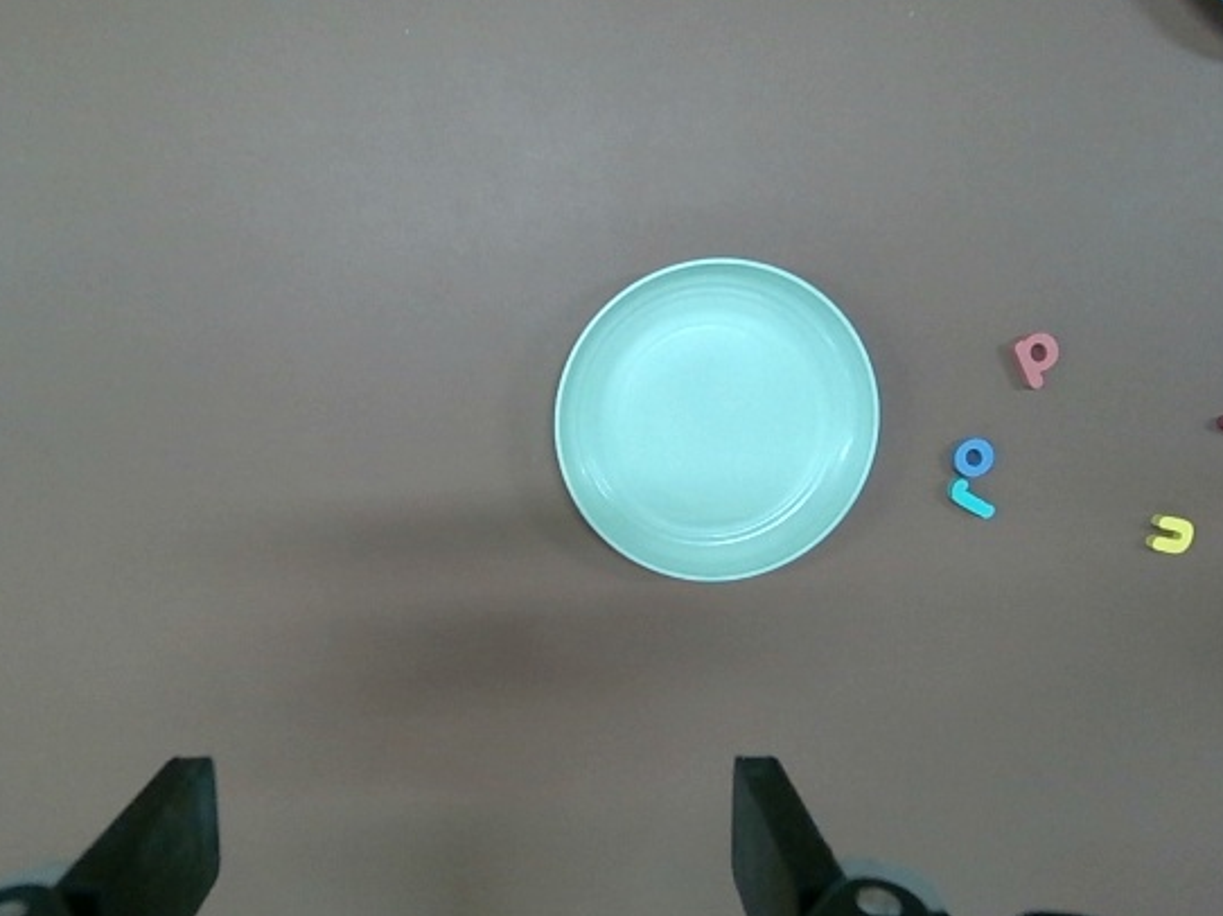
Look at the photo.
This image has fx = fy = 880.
Q1. how far away is the green plate from the camera in this shot
[centimeters] No need to be exact. Write numbers in words.
A1. Fifty-five centimetres

Q2. Determine the physical width of the green plate. [centimeters] No need to be exact. Write numbers in words.
A2. Twenty centimetres

